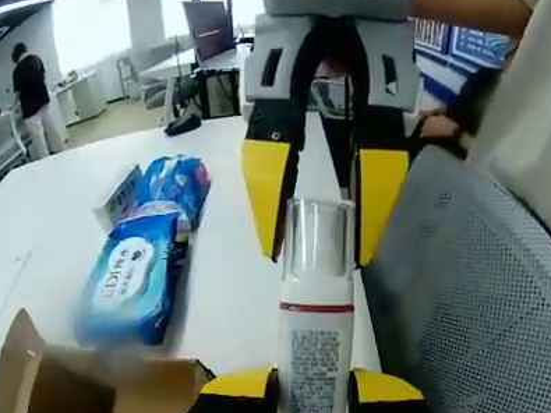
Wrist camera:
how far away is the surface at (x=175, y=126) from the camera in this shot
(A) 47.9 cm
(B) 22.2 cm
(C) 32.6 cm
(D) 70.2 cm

D

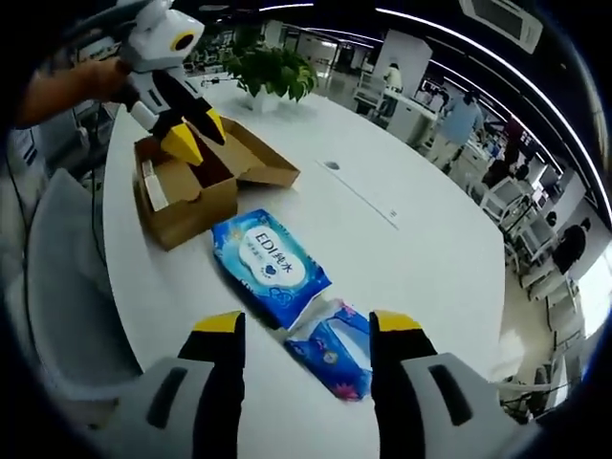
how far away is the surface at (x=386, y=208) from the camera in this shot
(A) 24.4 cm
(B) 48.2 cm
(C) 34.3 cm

B

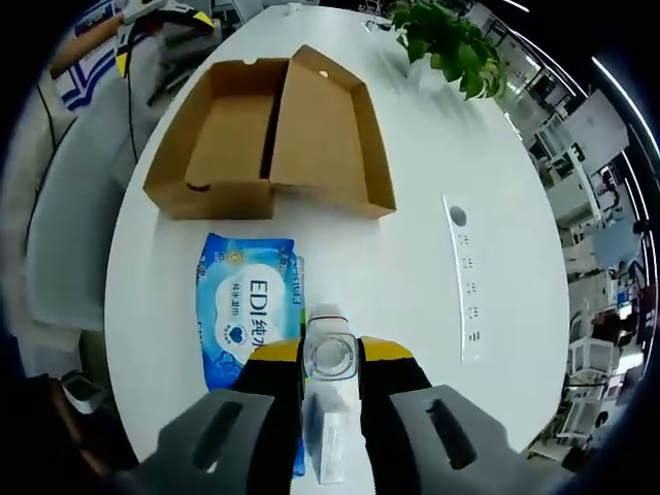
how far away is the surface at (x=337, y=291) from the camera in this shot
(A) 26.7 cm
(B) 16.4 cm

A

